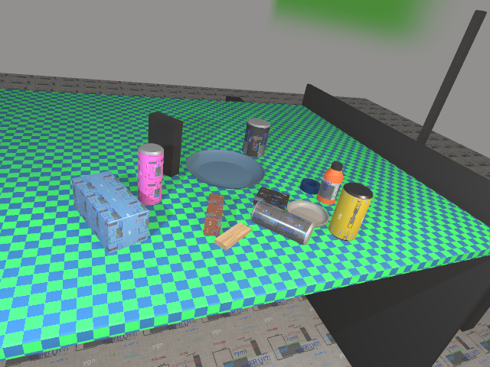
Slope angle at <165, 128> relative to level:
90°
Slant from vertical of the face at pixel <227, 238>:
89°
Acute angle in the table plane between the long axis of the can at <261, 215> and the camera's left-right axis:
28°
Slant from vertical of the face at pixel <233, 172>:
90°
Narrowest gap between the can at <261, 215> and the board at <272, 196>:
3.3 centimetres
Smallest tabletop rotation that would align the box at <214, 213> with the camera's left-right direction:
89°
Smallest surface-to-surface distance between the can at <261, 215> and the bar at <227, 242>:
2.1 centimetres
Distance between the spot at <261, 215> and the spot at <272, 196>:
13.4 centimetres
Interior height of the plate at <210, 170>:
2.3 centimetres
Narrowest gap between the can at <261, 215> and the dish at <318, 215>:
1.9 centimetres
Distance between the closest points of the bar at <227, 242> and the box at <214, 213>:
0.6 centimetres
